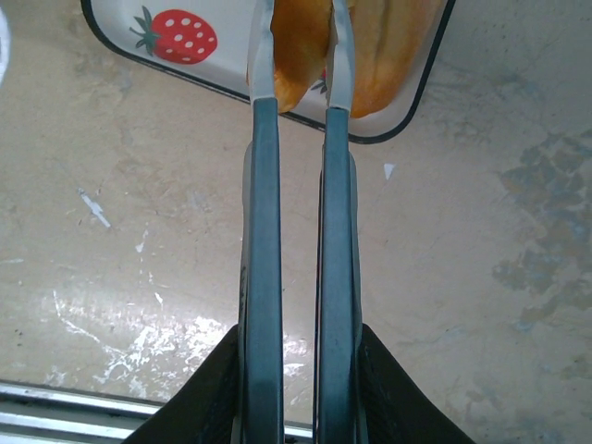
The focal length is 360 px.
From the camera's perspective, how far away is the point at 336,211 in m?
0.081

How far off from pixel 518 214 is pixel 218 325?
0.282 m

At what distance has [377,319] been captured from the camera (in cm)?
31.8

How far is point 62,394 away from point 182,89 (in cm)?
26.8

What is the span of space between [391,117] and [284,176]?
99mm

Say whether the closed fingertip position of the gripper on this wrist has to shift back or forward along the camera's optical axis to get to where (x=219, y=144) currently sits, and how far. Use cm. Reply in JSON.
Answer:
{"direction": "forward", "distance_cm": 19.7}

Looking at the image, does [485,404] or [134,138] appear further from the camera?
[485,404]

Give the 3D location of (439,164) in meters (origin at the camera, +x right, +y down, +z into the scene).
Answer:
(0.124, -0.048, 0.313)

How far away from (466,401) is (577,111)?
0.283 m

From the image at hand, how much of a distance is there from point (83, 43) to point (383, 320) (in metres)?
0.332

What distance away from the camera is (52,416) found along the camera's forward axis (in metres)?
0.297

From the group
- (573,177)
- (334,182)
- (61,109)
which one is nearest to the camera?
(334,182)

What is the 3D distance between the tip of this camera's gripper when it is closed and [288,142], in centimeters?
22.4

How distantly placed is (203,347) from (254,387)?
0.865 ft

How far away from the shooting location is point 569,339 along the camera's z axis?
339 mm

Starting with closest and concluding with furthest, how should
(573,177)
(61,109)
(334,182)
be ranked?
(334,182)
(61,109)
(573,177)

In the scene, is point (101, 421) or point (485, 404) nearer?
point (101, 421)

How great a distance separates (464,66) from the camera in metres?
0.308

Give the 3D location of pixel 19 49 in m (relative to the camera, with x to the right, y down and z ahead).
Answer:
(-0.210, -0.129, 0.272)

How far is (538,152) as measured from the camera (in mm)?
321

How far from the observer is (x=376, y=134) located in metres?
0.288

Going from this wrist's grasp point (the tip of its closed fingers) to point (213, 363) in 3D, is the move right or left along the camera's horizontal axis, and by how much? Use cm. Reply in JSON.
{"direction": "left", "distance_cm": 1.7}

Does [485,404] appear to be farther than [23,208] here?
Yes

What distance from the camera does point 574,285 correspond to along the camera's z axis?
0.335 metres

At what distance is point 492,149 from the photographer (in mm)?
317

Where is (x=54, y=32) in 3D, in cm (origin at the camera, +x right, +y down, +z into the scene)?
(-18.5, -14.3, 27.4)

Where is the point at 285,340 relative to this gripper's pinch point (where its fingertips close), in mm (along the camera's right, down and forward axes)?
(-11, 71, 215)
